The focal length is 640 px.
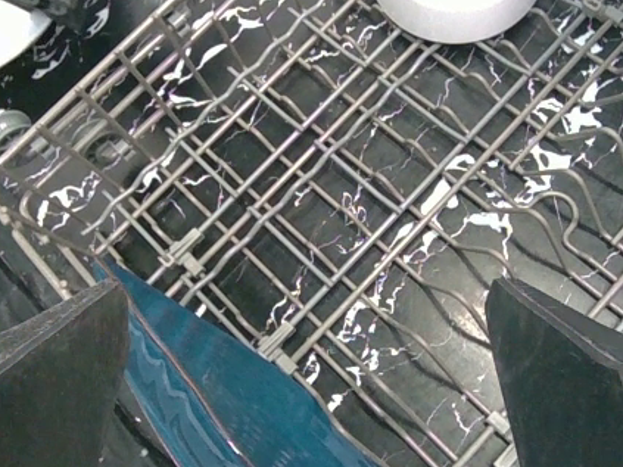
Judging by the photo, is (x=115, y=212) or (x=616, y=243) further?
(x=115, y=212)

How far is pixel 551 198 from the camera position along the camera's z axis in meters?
0.37

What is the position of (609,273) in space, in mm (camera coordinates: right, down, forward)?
(161, 21, 343)

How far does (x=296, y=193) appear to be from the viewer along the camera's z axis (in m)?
0.40

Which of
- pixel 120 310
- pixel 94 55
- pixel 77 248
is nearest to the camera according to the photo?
pixel 120 310

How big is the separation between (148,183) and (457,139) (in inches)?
8.07

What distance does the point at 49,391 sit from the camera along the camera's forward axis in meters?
0.11

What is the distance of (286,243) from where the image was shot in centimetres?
38.6

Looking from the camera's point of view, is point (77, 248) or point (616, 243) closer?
point (616, 243)

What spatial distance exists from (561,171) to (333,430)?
0.18 meters

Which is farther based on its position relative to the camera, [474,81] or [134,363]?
[474,81]

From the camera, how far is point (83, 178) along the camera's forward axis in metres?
0.44

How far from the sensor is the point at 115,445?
1.258 ft

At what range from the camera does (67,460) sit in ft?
0.38

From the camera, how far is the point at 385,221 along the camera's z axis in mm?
384

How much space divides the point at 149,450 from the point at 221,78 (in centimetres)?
24.6

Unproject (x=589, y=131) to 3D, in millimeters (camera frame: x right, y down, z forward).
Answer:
(161, -59, 364)

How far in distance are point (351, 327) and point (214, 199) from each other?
12.3cm

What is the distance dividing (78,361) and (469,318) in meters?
0.27

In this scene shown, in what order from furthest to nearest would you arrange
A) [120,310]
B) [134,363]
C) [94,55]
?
[94,55]
[134,363]
[120,310]

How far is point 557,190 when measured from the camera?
14.37 inches

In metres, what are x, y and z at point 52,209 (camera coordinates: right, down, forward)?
(-0.178, -0.016, 0.440)

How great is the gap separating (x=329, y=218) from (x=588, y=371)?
301mm
